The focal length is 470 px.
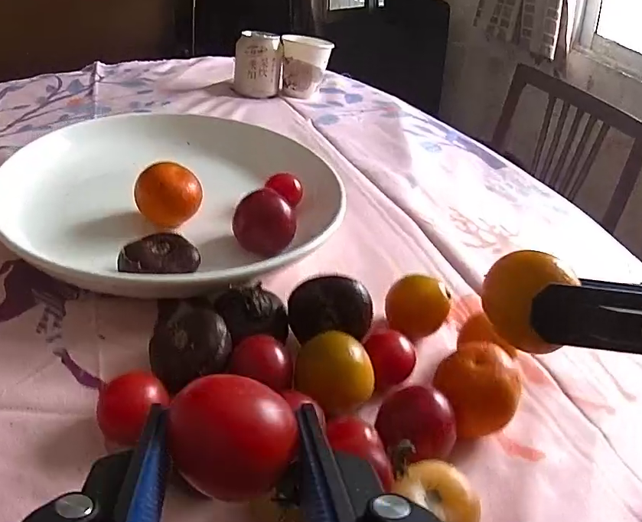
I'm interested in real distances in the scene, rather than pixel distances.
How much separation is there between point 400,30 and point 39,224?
5.083 feet

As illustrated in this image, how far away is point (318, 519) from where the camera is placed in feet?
0.27

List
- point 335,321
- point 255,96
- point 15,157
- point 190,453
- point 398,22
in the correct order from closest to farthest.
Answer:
point 190,453 → point 335,321 → point 15,157 → point 255,96 → point 398,22

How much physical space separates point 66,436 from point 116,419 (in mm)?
32

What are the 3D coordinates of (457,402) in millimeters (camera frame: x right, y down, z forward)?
(66, 64, 209)

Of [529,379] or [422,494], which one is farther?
[529,379]

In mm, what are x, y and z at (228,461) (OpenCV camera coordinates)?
(-19, 44, 95)

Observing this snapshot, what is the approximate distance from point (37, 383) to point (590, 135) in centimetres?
107.7

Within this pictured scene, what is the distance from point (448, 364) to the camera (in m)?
0.21

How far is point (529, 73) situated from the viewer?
3.145 ft

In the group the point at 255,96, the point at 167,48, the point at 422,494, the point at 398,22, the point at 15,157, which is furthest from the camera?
the point at 398,22

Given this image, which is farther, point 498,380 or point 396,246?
point 396,246

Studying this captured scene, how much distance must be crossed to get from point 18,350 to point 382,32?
5.194 feet

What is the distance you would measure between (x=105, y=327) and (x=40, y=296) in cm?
5.2

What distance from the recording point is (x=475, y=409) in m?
0.21

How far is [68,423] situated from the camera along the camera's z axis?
0.594 ft

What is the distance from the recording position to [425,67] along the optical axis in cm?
163.8

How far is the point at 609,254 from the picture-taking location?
0.42 m

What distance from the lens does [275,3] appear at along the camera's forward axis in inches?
49.42

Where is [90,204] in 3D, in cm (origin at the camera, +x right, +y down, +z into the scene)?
(-17.1, -4.5, 32.3)

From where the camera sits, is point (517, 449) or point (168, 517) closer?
point (168, 517)

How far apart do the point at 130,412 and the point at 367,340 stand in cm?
12.0

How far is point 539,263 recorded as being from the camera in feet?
0.49
